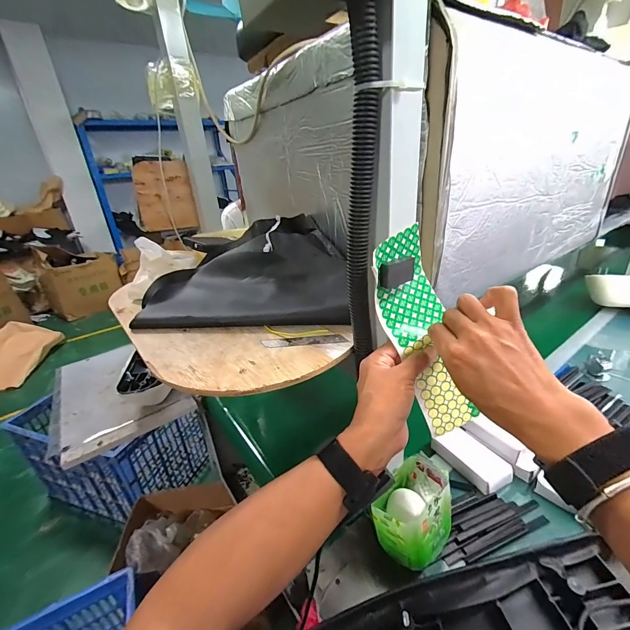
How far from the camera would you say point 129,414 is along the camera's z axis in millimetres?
849

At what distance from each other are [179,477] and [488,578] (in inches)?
56.91

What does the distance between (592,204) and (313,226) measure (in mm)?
596

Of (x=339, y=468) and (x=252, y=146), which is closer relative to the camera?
(x=339, y=468)

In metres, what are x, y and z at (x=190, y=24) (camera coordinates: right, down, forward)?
(-0.285, -0.667, 0.737)

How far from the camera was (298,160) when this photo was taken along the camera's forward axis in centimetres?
55.2

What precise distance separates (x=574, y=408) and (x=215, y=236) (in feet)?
2.260

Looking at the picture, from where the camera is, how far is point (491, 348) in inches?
9.73

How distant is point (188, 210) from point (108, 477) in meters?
1.056

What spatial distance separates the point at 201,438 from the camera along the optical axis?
1501 millimetres

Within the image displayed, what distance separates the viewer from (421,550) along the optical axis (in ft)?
1.318

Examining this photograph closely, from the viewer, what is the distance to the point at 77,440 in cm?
77.7

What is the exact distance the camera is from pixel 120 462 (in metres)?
1.113

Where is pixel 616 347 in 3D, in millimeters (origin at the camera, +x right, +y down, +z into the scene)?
(862, 92, 918)

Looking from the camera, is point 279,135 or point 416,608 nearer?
point 416,608

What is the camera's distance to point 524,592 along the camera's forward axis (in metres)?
0.368

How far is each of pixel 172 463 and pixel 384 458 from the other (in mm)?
1439

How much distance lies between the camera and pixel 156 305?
19.01 inches

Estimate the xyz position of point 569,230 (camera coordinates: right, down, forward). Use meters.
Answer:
(0.497, -0.165, 0.628)

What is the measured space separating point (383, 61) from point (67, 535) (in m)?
1.884

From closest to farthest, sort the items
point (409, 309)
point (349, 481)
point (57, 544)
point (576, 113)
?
point (349, 481), point (409, 309), point (576, 113), point (57, 544)

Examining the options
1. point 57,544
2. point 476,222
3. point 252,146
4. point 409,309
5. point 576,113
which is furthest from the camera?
point 57,544

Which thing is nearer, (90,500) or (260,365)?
(260,365)
